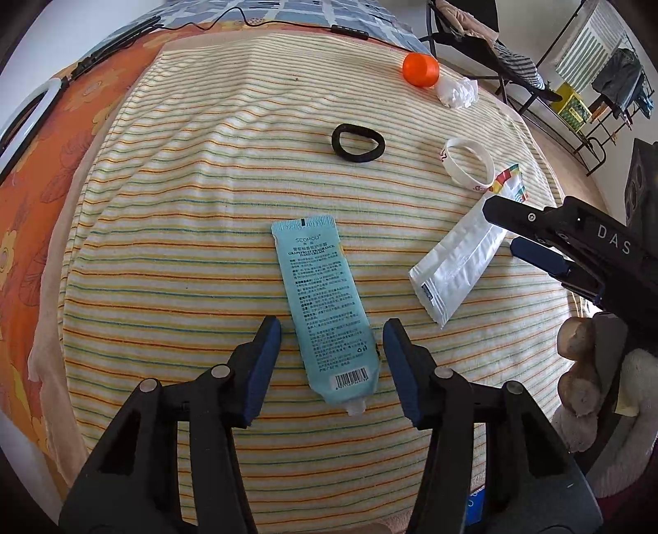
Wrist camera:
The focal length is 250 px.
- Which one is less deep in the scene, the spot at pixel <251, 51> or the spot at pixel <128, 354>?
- the spot at pixel <128, 354>
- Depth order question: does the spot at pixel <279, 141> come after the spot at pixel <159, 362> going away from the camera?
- yep
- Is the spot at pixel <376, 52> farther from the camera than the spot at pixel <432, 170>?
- yep
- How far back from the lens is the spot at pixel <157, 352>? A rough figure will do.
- 4 inches
